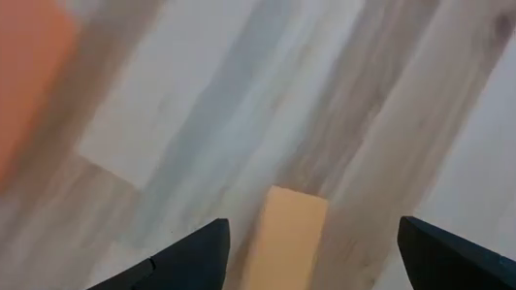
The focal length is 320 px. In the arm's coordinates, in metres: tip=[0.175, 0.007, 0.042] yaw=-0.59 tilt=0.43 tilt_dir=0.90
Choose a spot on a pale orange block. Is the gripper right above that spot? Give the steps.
Pale orange block: at (283, 253)
Going straight down, the gripper lands at: (301, 223)
Gap right in the picture ~ -0.009 m
Gap up in the picture ~ -0.014 m
Picture right, in the arm's axes = (cos(yaw), sin(yaw)) = (cos(-0.59), sin(-0.59)) = (0.831, -0.556)
Picture up, in the arm's axes = (-sin(yaw), cos(yaw)) = (0.556, 0.831)
Move = gap right * picture right + gap up * picture up = -0.009 * (0.831, -0.556) + (-0.014) * (0.556, 0.831) = (-0.015, -0.007) m
Target = tip + move = (0.175, 0.007) + (-0.015, -0.007) = (0.160, 0.000) m
Length of the move = sqrt((-0.015)**2 + (-0.007)**2) = 0.017 m
Lined up (within 0.02 m)? 0.017 < 0.02, so yes
